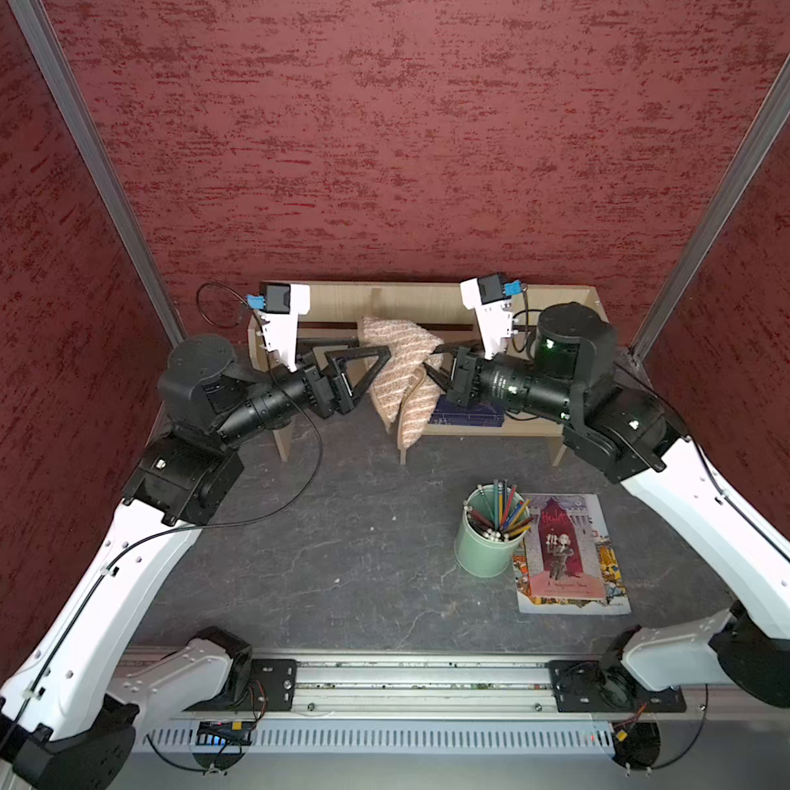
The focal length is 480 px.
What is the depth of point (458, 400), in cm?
52.3
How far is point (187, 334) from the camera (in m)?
1.239
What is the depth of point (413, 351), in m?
0.558
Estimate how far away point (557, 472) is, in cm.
100.8
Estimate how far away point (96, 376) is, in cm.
91.0
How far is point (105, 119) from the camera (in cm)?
84.3
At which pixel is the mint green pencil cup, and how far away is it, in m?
(494, 519), 0.829 m
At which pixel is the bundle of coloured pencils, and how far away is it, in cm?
(501, 519), 82.5 cm
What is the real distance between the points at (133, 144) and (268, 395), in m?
0.693
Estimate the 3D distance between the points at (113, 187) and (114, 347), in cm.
30.8
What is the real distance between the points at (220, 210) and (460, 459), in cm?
72.0
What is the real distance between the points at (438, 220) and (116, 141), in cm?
62.0
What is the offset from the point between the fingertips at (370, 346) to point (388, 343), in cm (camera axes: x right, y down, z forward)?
2.0, -0.5, 1.2
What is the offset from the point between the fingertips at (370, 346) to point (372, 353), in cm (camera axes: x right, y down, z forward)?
0.3, 1.2, -4.7
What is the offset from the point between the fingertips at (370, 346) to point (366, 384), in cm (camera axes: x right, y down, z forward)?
-0.3, 4.5, -4.9
